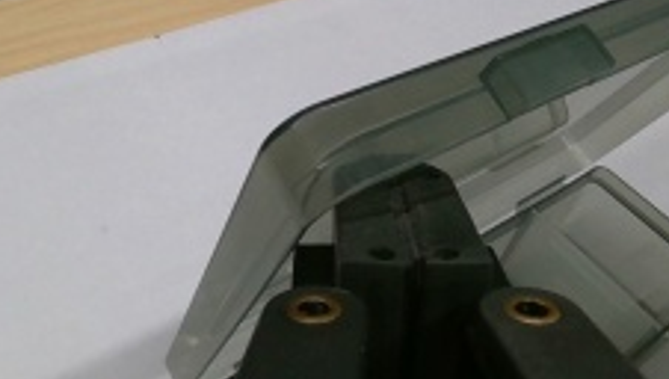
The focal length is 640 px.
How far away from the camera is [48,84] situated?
12.43 inches

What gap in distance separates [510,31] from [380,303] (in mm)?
370

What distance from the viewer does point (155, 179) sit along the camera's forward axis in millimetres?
285

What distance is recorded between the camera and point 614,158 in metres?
0.340

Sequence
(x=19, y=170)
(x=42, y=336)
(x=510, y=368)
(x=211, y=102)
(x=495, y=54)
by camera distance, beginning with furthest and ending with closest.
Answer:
(x=211, y=102)
(x=19, y=170)
(x=42, y=336)
(x=495, y=54)
(x=510, y=368)

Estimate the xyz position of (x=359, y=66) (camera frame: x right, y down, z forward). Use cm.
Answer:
(1.4, -6.8, 36.1)

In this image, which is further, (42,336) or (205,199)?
(205,199)

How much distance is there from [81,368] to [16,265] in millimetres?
53

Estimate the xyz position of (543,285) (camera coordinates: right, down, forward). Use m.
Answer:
(0.080, 0.037, 0.245)

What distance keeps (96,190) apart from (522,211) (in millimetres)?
178

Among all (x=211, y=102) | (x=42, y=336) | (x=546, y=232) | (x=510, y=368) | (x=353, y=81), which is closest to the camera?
(x=510, y=368)

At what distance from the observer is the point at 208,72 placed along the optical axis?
339 mm

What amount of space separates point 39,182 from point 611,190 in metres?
0.239

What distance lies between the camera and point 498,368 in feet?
0.210

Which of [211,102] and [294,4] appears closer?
[211,102]

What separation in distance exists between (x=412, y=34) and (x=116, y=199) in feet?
0.676

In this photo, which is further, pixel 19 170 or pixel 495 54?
pixel 19 170

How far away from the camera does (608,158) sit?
33.9cm

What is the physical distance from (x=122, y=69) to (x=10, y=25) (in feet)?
0.306

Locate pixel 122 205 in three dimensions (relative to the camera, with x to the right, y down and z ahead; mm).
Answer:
(-89, 7, 272)

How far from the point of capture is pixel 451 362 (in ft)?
0.249

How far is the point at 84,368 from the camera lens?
0.730 ft

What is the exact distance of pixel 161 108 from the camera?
0.316 metres
